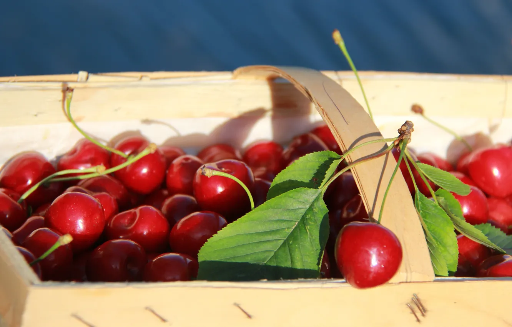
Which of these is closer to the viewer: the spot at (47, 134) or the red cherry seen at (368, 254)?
the red cherry seen at (368, 254)
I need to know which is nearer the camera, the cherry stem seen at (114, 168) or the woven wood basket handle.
the woven wood basket handle
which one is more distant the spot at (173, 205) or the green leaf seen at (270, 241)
the spot at (173, 205)
